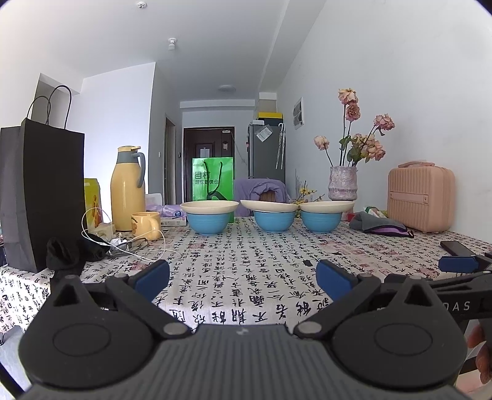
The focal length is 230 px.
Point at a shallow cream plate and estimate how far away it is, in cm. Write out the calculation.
Position in the image: (255, 206)
Opposite edges: (242, 204), (297, 209)
Apparent size = sqrt((297 - 242)**2 + (209 - 204)**2) = 55 px
Real size ~ 17.7 cm
Depth = focal length * real size / apparent size = 230 * 17.7 / 55 = 74.0 cm
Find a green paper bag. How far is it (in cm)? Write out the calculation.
Position in the image: (214, 172)
Opposite edges: (192, 179), (233, 179)
Apparent size = 233 - 192 = 41 px
Real size ~ 16.7 cm
Depth = focal length * real size / apparent size = 230 * 16.7 / 41 = 93.7 cm
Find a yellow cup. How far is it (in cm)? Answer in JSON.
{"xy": [146, 224], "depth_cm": 62.3}
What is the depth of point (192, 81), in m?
3.634
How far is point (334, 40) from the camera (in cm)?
143.5
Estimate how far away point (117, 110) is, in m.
2.788
